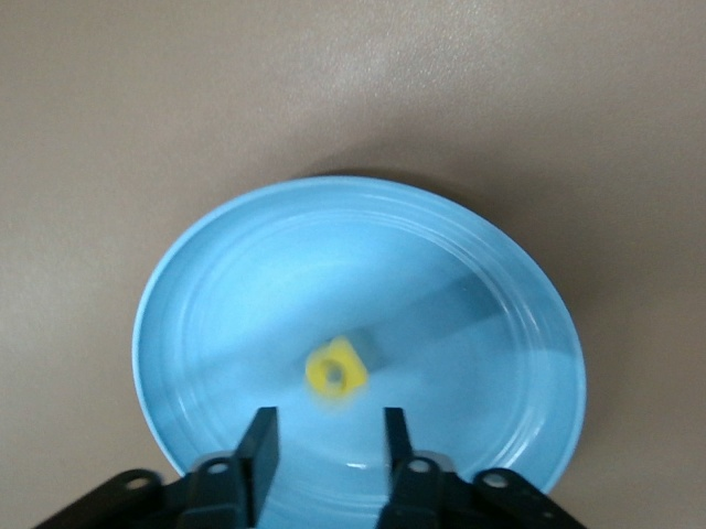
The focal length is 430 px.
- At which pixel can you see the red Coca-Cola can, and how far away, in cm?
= not in view
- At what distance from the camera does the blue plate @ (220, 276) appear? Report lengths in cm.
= 18.9
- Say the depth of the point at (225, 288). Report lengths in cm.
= 19.2
